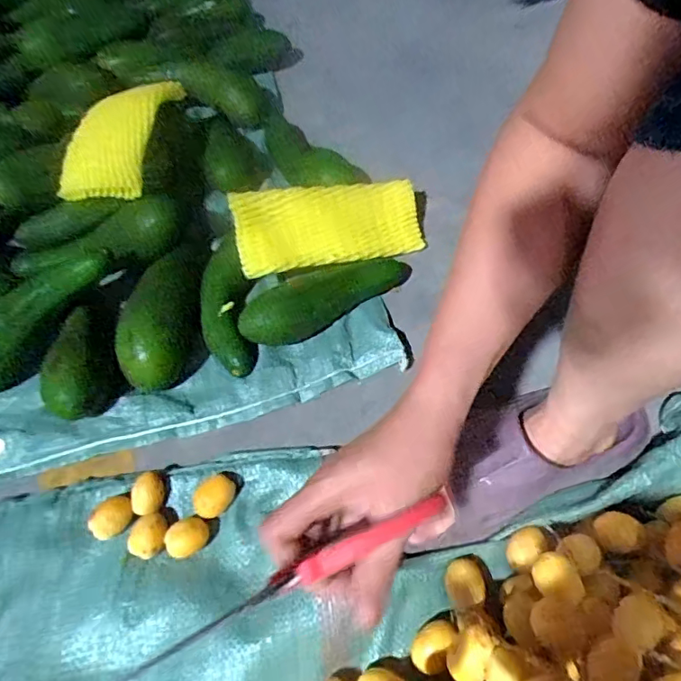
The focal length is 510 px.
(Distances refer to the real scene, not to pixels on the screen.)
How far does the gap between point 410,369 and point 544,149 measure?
286 millimetres

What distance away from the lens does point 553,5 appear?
0.940 metres

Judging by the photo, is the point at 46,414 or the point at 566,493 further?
the point at 46,414

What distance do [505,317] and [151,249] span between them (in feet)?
1.454

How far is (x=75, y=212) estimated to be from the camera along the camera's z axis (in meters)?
0.573

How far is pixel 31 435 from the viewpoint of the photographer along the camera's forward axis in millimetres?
518

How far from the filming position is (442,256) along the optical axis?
0.637 metres

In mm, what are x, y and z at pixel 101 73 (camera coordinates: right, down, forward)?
(-352, -393, 761)

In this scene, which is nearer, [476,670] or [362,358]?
[476,670]

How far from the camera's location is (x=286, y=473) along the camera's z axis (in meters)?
0.488

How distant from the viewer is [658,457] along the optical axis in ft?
1.438

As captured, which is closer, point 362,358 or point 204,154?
point 362,358

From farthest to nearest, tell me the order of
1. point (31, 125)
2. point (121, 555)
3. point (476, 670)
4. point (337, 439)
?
point (31, 125) > point (337, 439) > point (121, 555) > point (476, 670)

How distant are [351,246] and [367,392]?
0.178m

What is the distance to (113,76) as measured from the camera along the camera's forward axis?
775mm

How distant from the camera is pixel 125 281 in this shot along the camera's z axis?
1.986 feet

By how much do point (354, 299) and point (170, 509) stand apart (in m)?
0.288

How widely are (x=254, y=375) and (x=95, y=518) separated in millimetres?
196

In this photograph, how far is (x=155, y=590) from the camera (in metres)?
0.437

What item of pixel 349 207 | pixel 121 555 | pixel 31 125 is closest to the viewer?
pixel 121 555

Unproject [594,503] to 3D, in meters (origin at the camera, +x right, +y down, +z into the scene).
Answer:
(0.215, 0.138, 0.432)

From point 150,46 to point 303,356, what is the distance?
0.571 metres

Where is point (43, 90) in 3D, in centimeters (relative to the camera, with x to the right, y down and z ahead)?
(-44.2, -37.2, 77.1)
